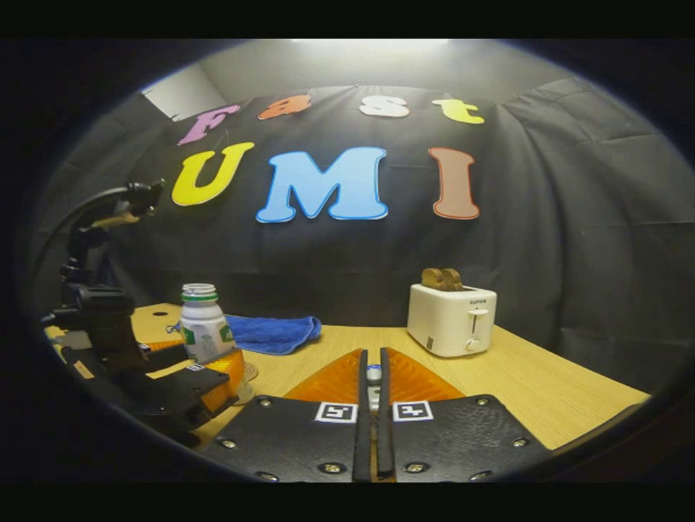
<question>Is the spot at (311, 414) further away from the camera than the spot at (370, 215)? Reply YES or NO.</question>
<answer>NO.</answer>
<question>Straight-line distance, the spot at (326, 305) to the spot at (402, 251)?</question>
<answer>266 millimetres.</answer>
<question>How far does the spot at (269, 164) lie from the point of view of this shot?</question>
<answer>591 millimetres.</answer>
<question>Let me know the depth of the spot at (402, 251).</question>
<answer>581 millimetres.</answer>
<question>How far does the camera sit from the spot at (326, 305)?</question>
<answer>597 millimetres.</answer>
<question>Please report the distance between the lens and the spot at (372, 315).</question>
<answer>594 millimetres.</answer>
